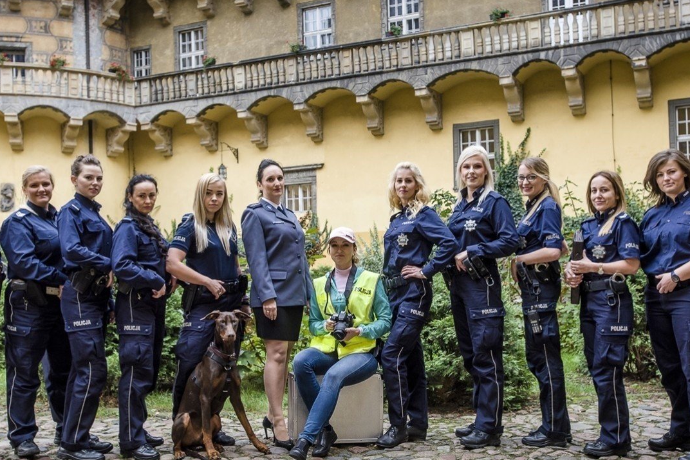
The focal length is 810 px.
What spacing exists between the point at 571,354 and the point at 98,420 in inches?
235

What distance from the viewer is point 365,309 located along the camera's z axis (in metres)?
6.20

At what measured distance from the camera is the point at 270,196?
20.8 ft

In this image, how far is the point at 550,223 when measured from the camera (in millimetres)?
6127

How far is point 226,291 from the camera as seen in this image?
6.24m

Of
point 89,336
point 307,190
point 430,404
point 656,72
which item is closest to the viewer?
point 89,336

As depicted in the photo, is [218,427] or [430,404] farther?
[430,404]

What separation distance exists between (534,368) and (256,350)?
12.0 feet

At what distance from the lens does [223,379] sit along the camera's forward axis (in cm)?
595

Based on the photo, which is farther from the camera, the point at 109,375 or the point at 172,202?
the point at 172,202

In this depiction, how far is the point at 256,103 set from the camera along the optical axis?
876 inches

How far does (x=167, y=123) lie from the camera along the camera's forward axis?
24.3 m

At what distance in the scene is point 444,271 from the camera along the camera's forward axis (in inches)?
250

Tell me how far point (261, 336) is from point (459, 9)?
16.7 meters

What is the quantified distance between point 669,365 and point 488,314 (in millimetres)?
1344

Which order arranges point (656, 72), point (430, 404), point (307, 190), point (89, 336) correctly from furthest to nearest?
point (307, 190)
point (656, 72)
point (430, 404)
point (89, 336)

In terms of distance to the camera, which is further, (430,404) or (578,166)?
(578,166)

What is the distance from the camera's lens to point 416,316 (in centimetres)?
625

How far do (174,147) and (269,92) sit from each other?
439cm

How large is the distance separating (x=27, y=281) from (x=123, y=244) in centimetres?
74

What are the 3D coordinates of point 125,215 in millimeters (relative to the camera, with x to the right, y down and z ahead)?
(-1645, -105, 6098)

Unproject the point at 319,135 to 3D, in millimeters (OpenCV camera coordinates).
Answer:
(-702, -2615, 22536)

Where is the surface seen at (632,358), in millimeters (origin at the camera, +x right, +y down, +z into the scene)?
(3335, 1494, 9319)
